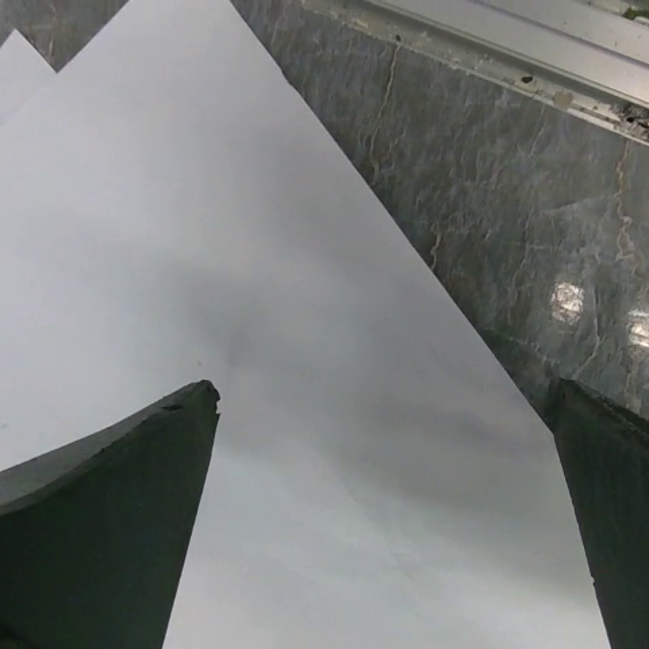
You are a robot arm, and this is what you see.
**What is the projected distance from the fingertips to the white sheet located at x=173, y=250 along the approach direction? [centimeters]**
4.0 centimeters forward.

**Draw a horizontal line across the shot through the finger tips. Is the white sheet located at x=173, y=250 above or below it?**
In the shot, the white sheet located at x=173, y=250 is above the finger tips.

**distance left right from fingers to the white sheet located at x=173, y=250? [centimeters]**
About 6.0 centimeters left, I think.

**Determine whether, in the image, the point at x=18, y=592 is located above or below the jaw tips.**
In the image, the point at x=18, y=592 is below the jaw tips.

